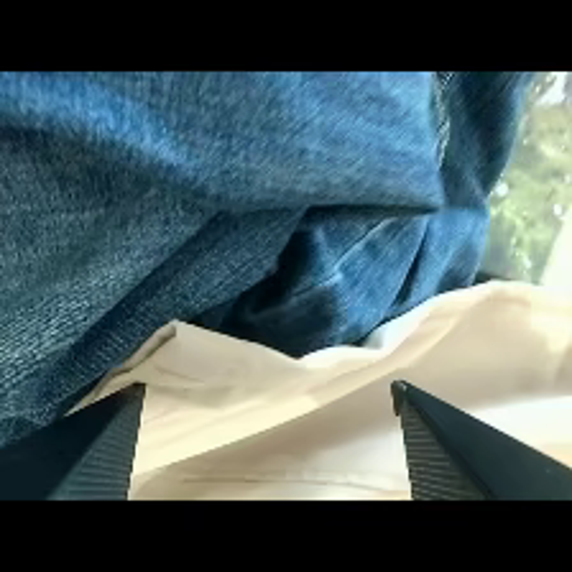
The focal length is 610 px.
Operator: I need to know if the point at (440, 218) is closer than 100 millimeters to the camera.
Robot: no
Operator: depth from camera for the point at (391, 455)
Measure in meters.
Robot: roughly 0.27 meters
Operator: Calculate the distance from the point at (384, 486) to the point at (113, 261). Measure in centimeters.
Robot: roughly 18 centimeters
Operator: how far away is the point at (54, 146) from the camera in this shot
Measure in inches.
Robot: roughly 5 inches
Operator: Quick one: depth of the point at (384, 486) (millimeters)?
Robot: roughly 268 millimeters
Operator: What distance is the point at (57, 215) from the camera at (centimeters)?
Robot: roughly 14 centimeters
